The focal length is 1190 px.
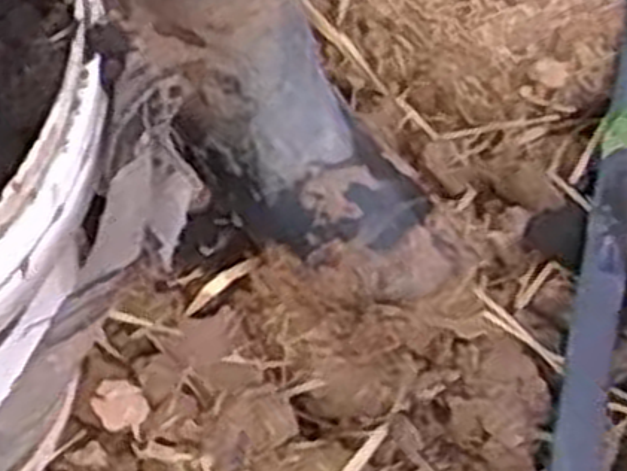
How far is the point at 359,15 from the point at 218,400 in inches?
10.13

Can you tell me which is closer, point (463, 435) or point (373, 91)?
point (463, 435)

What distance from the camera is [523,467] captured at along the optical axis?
24.44 inches

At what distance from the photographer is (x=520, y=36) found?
730mm

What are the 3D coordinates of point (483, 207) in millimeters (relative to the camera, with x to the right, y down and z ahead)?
(99, -16, 721)

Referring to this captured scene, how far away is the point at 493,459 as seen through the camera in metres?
0.623

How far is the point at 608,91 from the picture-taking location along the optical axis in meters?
0.731

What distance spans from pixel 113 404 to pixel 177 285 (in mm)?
79

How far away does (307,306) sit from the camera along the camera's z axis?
63.1 cm

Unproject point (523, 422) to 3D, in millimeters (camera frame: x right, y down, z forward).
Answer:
(105, 95, 623)

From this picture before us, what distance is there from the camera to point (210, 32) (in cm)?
58.9

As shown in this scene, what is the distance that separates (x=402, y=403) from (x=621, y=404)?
0.118 meters

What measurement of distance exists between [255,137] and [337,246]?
0.070 meters

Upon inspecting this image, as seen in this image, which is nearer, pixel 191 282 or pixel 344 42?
pixel 191 282

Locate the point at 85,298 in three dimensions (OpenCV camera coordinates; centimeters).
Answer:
(-6.8, 1.9, 34.9)

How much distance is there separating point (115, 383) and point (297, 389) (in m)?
0.094

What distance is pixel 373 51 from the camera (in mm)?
720

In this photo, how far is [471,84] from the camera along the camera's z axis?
2.378 feet

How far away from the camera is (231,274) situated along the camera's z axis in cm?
63.7

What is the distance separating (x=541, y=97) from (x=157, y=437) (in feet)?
1.002
